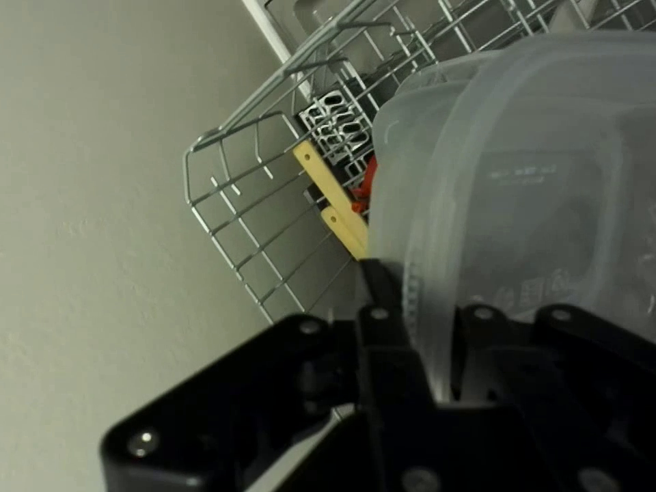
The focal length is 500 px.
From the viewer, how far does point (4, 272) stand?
437 millimetres

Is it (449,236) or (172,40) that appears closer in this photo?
(449,236)

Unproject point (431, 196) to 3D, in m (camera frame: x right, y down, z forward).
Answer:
(0.027, -0.013, 0.135)

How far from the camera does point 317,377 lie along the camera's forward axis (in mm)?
121

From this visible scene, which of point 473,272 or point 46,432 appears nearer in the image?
point 473,272

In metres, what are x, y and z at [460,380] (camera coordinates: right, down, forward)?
(0.028, 0.029, 0.109)

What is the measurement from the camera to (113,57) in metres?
0.636

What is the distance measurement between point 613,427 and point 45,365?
45.6 cm

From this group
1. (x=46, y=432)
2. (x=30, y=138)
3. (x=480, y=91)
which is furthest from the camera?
(x=30, y=138)

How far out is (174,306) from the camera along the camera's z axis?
0.566 meters

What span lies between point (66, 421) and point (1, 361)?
76 millimetres

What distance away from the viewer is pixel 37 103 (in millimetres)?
526

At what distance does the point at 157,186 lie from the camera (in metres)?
0.610

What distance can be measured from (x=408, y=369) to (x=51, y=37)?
645 millimetres

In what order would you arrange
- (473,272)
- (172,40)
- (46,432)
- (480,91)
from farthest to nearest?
(172,40) > (46,432) > (473,272) > (480,91)

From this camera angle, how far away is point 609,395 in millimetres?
107

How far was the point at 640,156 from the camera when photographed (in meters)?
0.198

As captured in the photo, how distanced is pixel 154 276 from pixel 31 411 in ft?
0.627

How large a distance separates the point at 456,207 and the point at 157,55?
2.261 feet

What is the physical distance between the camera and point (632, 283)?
211mm

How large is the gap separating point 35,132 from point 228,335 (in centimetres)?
31.2

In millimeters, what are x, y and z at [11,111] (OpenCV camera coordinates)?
(-327, -139, 500)

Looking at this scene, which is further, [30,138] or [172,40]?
[172,40]
